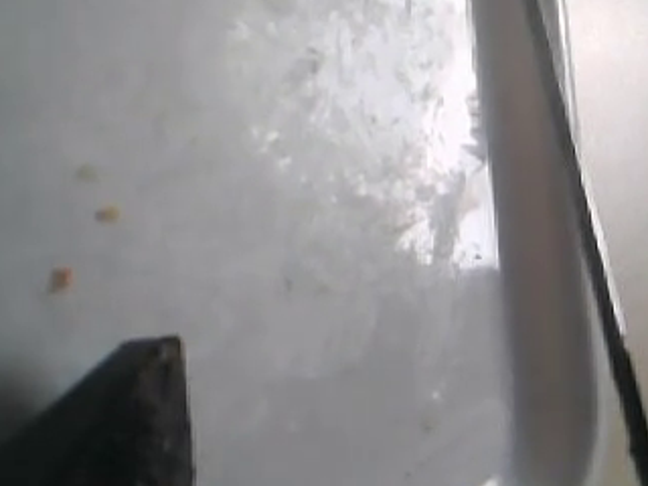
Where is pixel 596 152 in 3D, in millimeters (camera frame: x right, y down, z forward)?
(62, -20, 221)

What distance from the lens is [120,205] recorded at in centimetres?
13.1

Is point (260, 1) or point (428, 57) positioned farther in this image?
point (428, 57)

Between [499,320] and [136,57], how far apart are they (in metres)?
0.094

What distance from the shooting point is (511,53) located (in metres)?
0.190

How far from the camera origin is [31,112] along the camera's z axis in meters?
0.121

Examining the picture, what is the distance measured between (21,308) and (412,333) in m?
0.073

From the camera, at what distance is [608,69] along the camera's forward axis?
0.223 m

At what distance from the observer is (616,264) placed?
0.229 meters

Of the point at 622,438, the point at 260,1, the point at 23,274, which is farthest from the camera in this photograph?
the point at 622,438

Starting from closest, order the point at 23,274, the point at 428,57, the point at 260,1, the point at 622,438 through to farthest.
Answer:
the point at 23,274
the point at 260,1
the point at 428,57
the point at 622,438

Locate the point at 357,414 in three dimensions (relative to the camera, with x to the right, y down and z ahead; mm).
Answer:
(6, 27, 165)

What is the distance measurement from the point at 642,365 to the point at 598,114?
2.47 inches

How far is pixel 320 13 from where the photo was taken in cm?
15.5

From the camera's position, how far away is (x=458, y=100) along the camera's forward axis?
0.181 metres

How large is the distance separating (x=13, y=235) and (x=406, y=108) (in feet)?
0.242

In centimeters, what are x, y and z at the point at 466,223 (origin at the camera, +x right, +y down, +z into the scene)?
(2.7, -0.3, 18.4)

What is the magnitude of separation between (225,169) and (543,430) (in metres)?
0.095

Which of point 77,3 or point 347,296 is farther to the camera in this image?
point 347,296

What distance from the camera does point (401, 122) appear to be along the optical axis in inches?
6.68

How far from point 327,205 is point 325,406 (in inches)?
1.23

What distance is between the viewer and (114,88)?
129 millimetres

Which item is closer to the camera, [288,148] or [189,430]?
[189,430]
